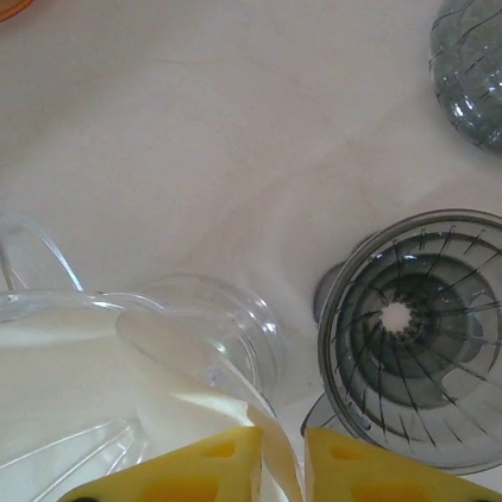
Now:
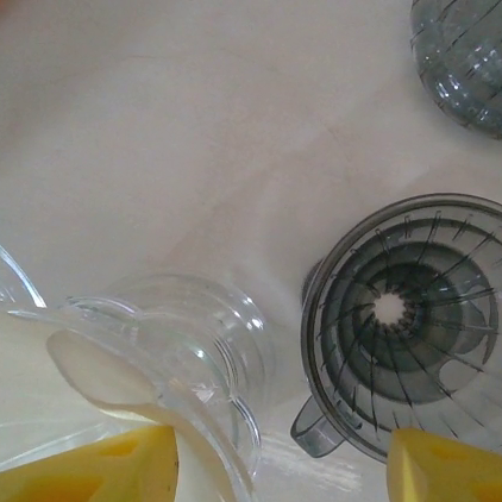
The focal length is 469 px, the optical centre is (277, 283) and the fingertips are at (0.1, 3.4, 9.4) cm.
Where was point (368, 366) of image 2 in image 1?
[376, 371]
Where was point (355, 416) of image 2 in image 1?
[364, 418]
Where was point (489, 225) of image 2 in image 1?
[500, 241]
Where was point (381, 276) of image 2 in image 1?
[391, 285]
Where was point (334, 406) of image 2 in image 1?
[346, 407]
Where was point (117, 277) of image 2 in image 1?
[135, 274]
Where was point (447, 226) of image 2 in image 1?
[460, 240]
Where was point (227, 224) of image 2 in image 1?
[244, 228]
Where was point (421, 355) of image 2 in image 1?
[426, 362]
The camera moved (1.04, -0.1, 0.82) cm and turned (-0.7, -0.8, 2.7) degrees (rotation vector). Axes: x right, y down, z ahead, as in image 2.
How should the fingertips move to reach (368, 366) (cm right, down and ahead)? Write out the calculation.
Same point in image 1: (376, 371)
Lens distortion: small
Corrected for the turn = (376, 371) rotated by (0.7, 0.8, -2.7) degrees = (387, 360)
Parallax in x = 387 − 368 = 19 px
Pixels from centre = 387 − 277 = 110 px
Depth = (focal length × move right − pixels from centre × move ahead) ÷ parallax = (469 × 1.04 − 110 × 0.82) ÷ 19 = (487.76 − 90.2) ÷ 19 = 397.56 ÷ 19 = 20.9 cm
Right of the camera = (x − centre x) × depth ÷ focal length = (368 − 277) × 20.9 ÷ 469 = 4.1 cm
Down from the camera = (y − centre y) × depth ÷ focal length = (366 − 283) × 20.9 ÷ 469 = 3.7 cm
Offset = (right, down, depth) − fingertips = (4.1, 3.7, 20.9) − (0.1, 3.4, 9.4) = (4.0, 0.3, 11.5) cm
Is that point where the fingertips would close? no
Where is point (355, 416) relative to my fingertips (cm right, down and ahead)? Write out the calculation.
Same point in image 1: (364, 418)
Lens distortion: small
Corrected for the turn = (364, 418) rotated by (0.7, 0.8, -2.7) degrees = (377, 408)
Parallax in x = 377 − 355 = 22 px
Pixels from centre = 377 − 277 = 100 px
Depth = (focal length × move right − pixels from centre × move ahead) ÷ parallax = (469 × 1.04 − 100 × 0.82) ÷ 22 = (487.76 − 82) ÷ 22 = 405.76 ÷ 22 = 18.4 cm
Right of the camera = (x − centre x) × depth ÷ focal length = (355 − 277) × 18.4 ÷ 469 = 3.1 cm
Down from the camera = (y − centre y) × depth ÷ focal length = (416 − 283) × 18.4 ÷ 469 = 5.2 cm
Offset = (right, down, depth) − fingertips = (3.1, 5.2, 18.4) − (0.1, 3.4, 9.4) = (3.0, 1.8, 9.0) cm
Is that point where the fingertips would close? no
